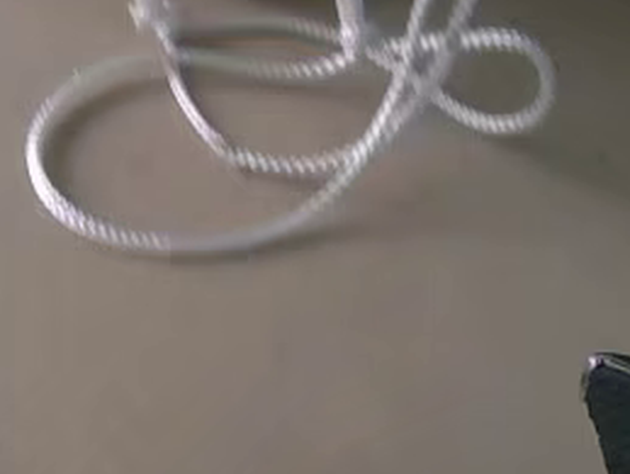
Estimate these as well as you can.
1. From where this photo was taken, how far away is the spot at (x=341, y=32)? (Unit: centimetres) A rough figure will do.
approx. 20 centimetres
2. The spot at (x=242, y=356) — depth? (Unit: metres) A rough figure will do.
approx. 0.15 metres
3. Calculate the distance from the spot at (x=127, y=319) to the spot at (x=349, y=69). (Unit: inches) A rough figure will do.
approx. 3 inches
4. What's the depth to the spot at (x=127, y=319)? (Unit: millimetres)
approx. 149 millimetres
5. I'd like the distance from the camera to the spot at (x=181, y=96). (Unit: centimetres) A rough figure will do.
approx. 18 centimetres
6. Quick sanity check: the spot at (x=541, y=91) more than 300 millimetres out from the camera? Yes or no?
no
